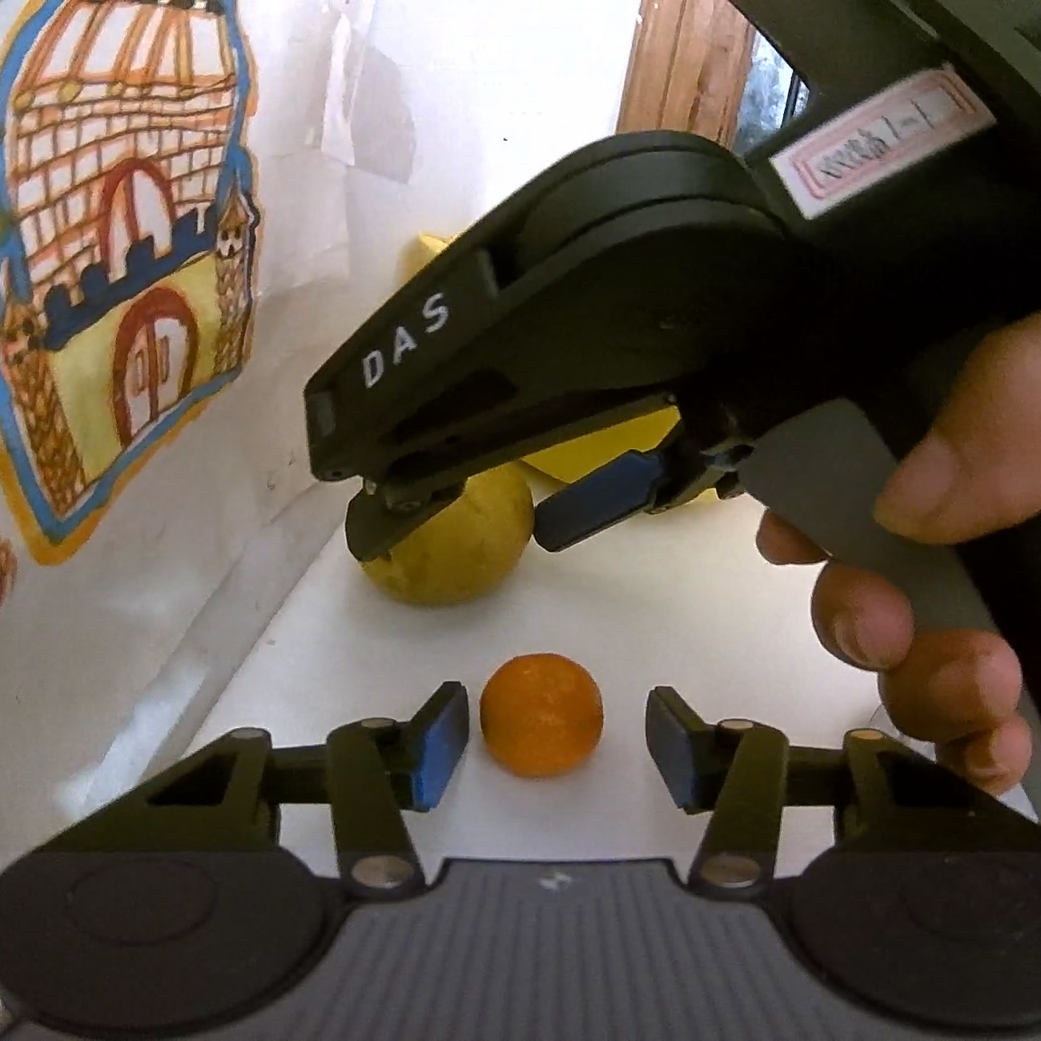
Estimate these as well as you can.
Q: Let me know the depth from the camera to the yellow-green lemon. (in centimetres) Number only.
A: 17.0
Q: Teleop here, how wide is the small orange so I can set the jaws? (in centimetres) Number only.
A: 3.1
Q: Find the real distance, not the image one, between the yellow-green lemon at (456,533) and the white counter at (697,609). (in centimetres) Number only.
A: 10.0
